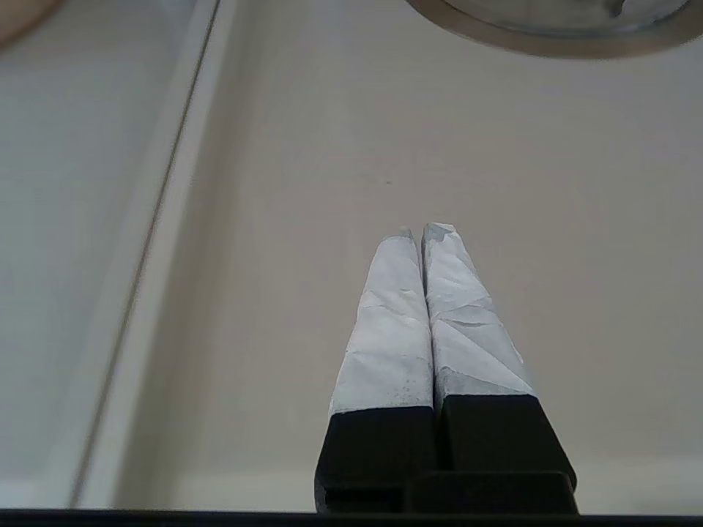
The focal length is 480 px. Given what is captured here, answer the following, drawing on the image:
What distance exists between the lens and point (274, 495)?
217 mm

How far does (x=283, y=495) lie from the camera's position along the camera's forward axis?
216 millimetres

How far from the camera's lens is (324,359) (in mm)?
243

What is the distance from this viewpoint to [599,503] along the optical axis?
20.4 centimetres
